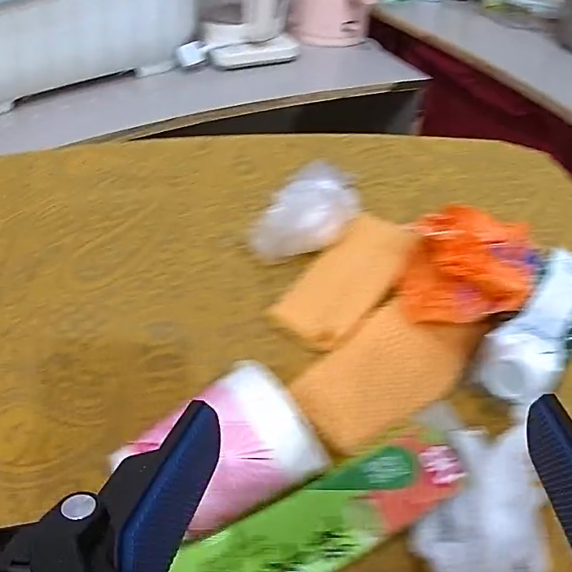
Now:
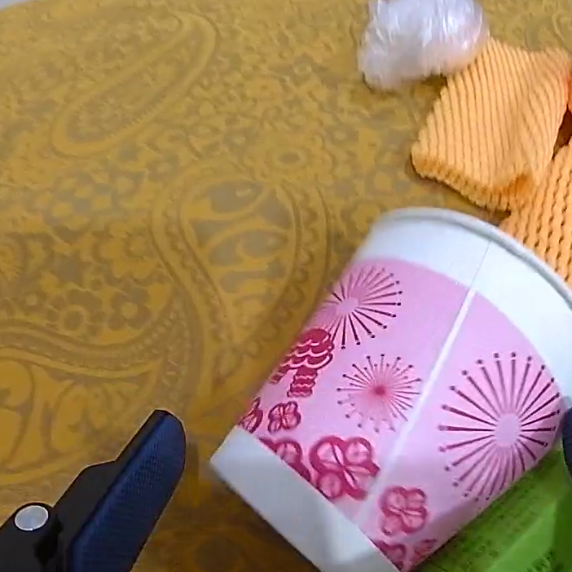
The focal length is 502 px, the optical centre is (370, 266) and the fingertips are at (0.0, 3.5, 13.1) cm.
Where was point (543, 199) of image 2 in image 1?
[349, 344]
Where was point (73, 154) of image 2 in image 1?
[75, 288]
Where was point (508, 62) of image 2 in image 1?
[369, 238]
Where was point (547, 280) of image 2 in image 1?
[291, 411]
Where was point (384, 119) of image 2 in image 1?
[269, 283]
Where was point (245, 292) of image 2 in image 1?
[161, 387]
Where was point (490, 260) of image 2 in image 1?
[265, 396]
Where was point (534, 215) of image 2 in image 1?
[340, 355]
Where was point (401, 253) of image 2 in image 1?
[232, 385]
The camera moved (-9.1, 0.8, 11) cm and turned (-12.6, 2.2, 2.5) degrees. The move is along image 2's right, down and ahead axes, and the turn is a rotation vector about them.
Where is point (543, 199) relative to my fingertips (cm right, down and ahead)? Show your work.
Same point in image 1: (349, 344)
Lens distortion: small
Corrected for the turn = (349, 344) rotated by (12.6, -2.2, -2.5) degrees = (331, 234)
Disparity in x = 331 - 543 = -212 px
Pixels from centre = 331 - 370 = -39 px
Depth = (focal length × move right - pixels from centre × move ahead) / disparity = (502 × (-9.1) - (-39) × 11) / (-212) = (-4568.2 - (-429)) / (-212) = -4139.2 / (-212) = 19.5 cm
Right of the camera ≈ 7.0 cm
Down from the camera ≈ -2.8 cm
From the fingertips = (right, down, depth) - fingertips = (7.0, -2.8, 19.5) - (0.0, 3.5, 13.1) = (7.0, -6.3, 6.4) cm
Between the fingers? no
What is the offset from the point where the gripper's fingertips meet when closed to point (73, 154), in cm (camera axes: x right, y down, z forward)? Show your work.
Same point in image 1: (75, 288)
Lens distortion: too large to triangulate
Depth ≈ 19.4 cm
Right of the camera ≈ -13.4 cm
Down from the camera ≈ -5.1 cm
From the fingertips = (right, down, depth) - fingertips = (-13.4, -5.1, 19.4) - (0.0, 3.5, 13.1) = (-13.4, -8.6, 6.3) cm
Between the fingers? no
